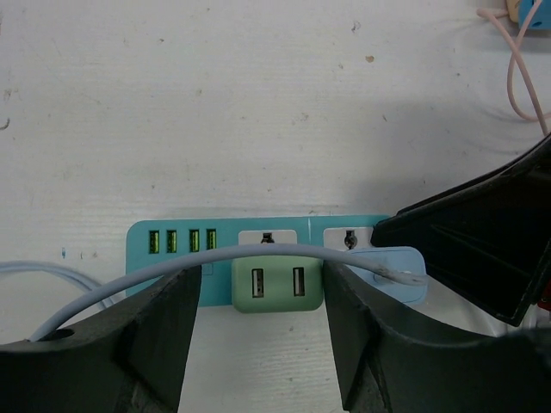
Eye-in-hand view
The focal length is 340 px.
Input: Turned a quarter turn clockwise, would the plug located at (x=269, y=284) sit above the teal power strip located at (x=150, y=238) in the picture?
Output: no
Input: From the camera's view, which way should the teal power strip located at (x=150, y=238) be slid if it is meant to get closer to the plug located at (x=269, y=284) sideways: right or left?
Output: right
